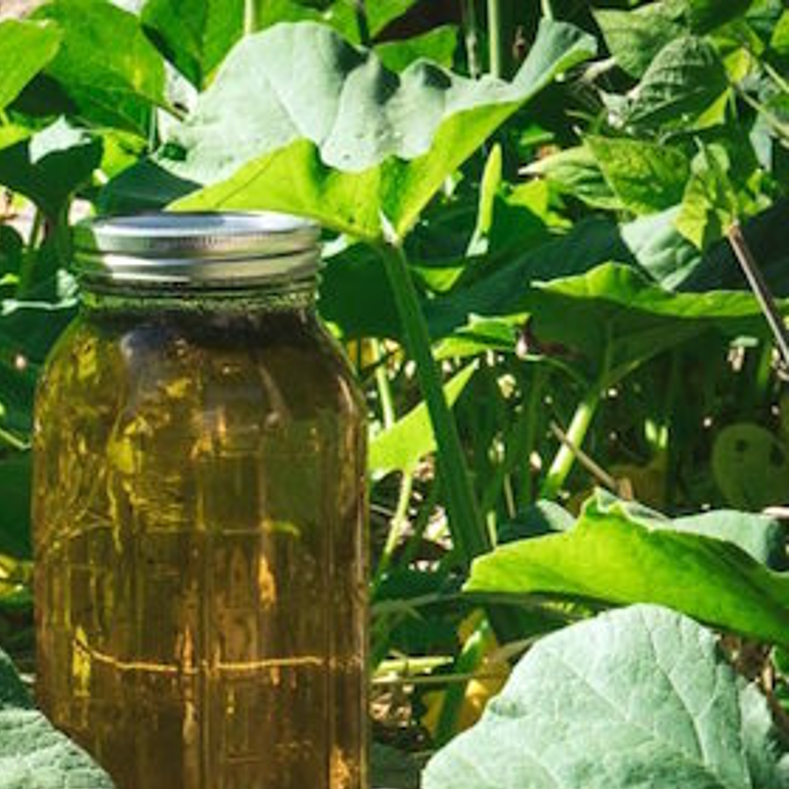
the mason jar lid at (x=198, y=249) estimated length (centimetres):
8
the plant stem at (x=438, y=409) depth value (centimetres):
158
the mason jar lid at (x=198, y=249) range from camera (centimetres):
135
